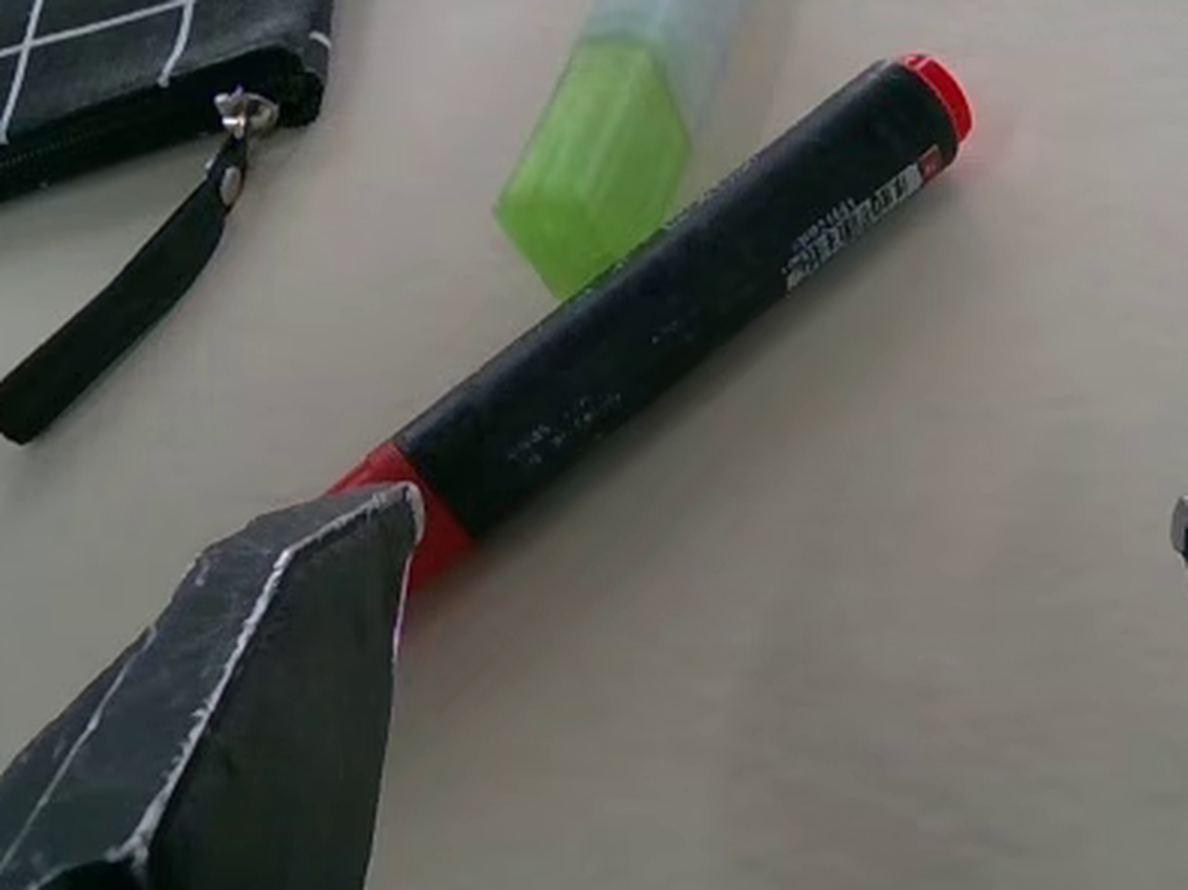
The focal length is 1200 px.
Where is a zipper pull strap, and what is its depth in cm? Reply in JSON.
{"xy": [34, 395], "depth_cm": 20.1}
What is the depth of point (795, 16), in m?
0.203
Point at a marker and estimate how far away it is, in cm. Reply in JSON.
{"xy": [527, 416], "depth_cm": 15.5}
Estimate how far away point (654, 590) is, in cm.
14.7
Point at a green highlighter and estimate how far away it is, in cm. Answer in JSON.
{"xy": [594, 181], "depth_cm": 17.1}
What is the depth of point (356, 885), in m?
0.077
